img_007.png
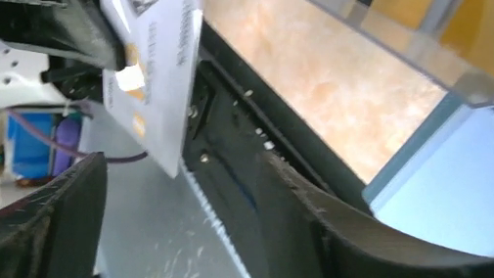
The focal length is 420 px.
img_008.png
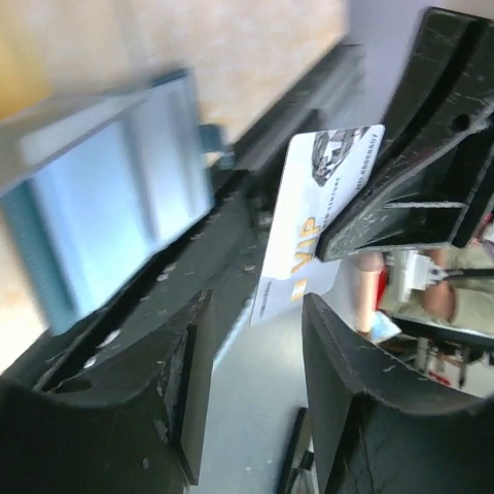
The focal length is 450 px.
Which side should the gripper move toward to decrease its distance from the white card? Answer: right
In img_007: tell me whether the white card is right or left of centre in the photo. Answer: left
